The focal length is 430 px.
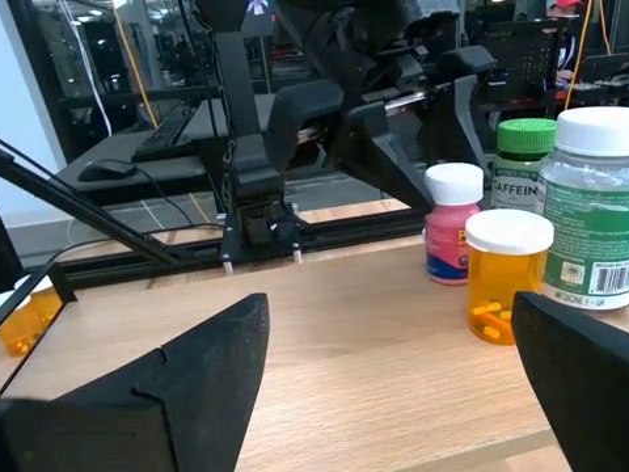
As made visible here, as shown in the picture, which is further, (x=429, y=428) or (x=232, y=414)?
(x=429, y=428)

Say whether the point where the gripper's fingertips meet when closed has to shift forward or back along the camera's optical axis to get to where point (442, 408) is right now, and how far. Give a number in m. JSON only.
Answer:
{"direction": "forward", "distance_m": 0.091}

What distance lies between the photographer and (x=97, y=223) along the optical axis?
63.6cm

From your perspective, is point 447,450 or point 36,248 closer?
point 447,450

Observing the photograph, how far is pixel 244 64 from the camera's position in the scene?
590 millimetres

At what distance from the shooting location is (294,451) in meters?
0.19

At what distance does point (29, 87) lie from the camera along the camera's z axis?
10.302ft

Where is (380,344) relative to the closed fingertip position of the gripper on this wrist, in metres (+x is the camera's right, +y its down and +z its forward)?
(0.017, 0.045, 0.141)

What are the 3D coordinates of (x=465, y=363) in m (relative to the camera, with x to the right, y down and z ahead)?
(0.083, 0.070, 0.224)

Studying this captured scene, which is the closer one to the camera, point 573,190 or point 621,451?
point 621,451

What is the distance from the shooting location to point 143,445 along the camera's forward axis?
5.6cm

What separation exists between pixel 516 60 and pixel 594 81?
0.59m

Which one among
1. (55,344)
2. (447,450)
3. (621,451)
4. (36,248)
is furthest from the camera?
(36,248)

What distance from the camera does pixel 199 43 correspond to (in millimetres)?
654

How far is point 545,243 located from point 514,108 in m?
2.31

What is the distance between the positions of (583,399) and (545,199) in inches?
7.50

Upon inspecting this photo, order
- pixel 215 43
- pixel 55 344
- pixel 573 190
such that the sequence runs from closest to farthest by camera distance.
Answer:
1. pixel 573 190
2. pixel 55 344
3. pixel 215 43

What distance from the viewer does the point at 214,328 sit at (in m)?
0.09

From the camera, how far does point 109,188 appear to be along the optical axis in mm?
951

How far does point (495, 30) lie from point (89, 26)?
277.7 centimetres

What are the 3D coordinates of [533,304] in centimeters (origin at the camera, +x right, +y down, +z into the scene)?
(4.9, 1.6, 9.1)

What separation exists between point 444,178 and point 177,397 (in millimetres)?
235

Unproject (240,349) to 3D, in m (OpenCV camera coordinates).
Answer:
(-0.014, 0.023, 0.087)

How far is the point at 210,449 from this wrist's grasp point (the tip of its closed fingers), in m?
0.05

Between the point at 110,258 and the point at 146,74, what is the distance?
3067 millimetres

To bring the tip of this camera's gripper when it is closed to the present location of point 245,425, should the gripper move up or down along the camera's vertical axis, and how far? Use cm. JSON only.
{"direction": "down", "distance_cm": 2.1}

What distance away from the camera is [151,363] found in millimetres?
71
